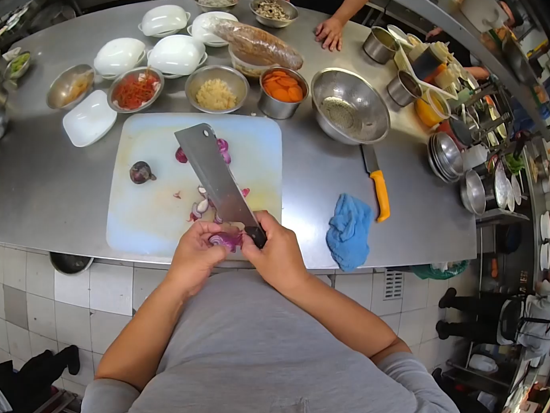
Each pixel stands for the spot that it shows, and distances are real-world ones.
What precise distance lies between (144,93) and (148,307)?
524 millimetres

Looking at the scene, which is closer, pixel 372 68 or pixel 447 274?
pixel 372 68

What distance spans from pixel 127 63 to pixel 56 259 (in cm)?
136.8

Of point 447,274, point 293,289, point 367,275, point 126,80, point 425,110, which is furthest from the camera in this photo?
point 367,275

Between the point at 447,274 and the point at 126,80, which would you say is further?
the point at 447,274

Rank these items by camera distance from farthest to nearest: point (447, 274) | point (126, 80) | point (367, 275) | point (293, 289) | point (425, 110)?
point (367, 275), point (447, 274), point (425, 110), point (126, 80), point (293, 289)

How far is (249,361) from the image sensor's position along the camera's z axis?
24.3cm

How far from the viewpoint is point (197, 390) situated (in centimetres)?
18.7

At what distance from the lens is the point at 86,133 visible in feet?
1.524

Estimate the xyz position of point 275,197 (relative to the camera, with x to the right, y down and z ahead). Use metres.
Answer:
(0.002, -0.020, 0.549)

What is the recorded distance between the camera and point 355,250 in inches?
22.85

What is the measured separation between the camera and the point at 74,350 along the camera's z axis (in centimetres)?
99.8

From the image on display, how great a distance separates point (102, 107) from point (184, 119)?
9.18 inches

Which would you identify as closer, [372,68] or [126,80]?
[126,80]

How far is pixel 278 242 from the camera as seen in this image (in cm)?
35.5

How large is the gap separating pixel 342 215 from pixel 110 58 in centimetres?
79.5

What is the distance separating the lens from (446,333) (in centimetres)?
171.0

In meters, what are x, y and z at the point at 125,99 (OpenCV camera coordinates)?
(-0.382, -0.294, 0.517)

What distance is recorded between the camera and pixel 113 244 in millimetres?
448

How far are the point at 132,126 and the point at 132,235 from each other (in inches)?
10.76

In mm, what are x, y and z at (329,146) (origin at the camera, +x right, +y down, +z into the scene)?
(155, -165, 664)

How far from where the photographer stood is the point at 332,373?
0.728 feet

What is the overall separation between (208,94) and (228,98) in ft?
0.192
